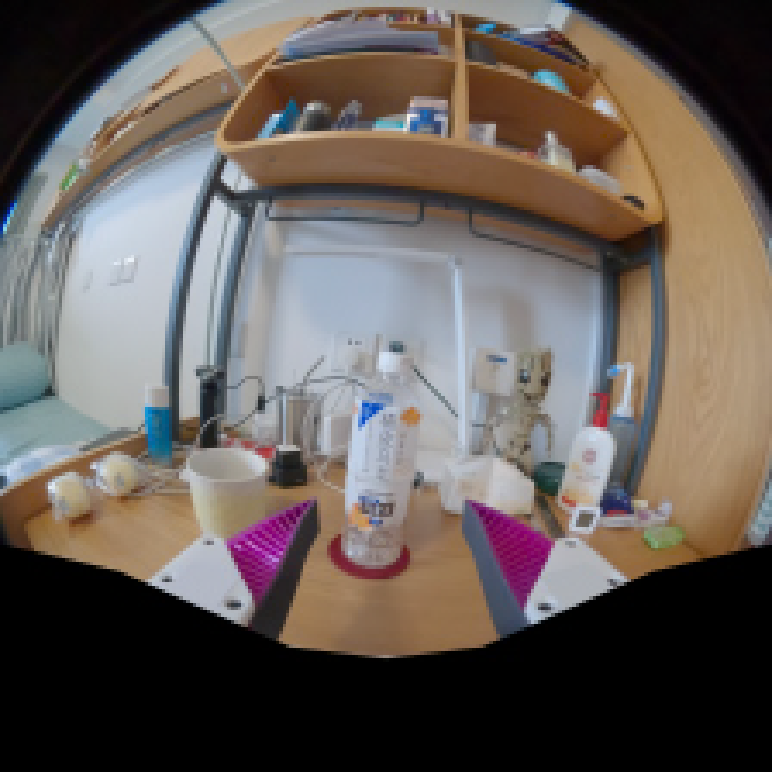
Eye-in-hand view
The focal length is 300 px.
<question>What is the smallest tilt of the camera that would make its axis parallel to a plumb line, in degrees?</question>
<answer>83°</answer>
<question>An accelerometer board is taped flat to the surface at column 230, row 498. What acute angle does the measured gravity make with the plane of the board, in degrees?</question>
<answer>6°</answer>
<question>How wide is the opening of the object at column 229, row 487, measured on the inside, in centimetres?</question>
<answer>8.4 cm</answer>
